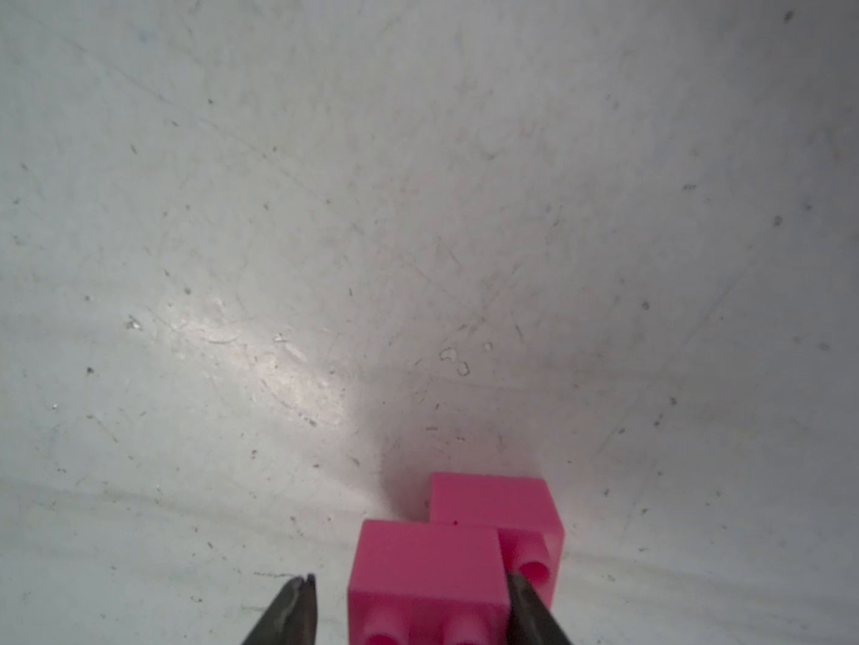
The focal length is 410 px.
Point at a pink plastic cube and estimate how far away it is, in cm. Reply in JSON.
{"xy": [428, 588], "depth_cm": 8.0}
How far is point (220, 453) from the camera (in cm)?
11.5
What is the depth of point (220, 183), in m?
0.092
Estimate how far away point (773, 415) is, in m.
0.101
